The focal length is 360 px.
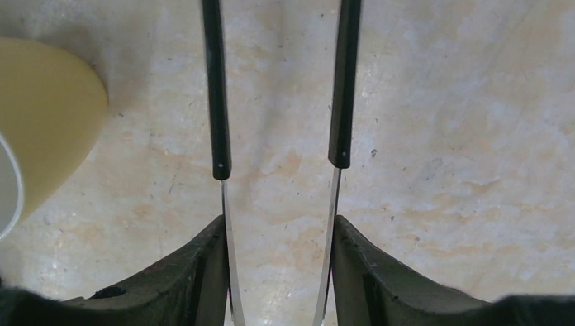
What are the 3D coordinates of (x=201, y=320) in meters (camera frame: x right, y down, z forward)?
(-0.021, 0.040, 0.089)

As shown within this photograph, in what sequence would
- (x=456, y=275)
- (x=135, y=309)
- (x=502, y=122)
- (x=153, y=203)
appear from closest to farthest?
(x=135, y=309)
(x=502, y=122)
(x=153, y=203)
(x=456, y=275)

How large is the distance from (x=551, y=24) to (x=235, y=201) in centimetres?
22.7

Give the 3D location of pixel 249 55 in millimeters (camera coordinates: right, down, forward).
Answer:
(-23, -63, 214)

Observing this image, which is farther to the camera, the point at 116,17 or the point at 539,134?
the point at 539,134

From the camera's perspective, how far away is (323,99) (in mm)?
226

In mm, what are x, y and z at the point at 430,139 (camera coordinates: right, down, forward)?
(95, -16, 238)

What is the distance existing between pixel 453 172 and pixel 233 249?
17.1cm

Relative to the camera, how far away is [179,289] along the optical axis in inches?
2.96

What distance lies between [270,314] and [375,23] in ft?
0.791

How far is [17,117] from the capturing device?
0.440ft

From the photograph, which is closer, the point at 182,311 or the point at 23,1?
the point at 182,311

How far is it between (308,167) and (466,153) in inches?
4.28

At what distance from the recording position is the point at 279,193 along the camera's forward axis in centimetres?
25.4

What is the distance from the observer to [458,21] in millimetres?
207

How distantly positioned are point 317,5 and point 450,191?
158 mm

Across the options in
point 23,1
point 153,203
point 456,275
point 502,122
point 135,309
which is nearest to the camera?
point 135,309

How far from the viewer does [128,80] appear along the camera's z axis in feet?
0.719

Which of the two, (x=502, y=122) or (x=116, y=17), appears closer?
(x=116, y=17)

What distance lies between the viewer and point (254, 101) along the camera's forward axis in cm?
22.6

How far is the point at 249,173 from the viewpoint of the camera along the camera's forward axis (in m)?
0.247

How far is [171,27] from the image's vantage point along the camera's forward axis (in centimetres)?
20.7
